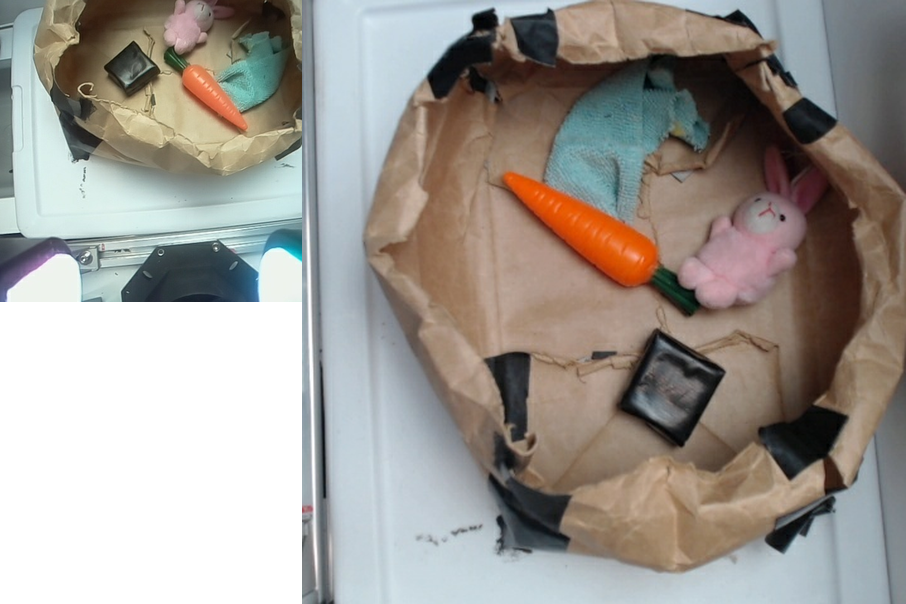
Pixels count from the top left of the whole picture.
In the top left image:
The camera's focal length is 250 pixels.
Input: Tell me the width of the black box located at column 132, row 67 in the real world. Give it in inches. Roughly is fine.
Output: about 2 in
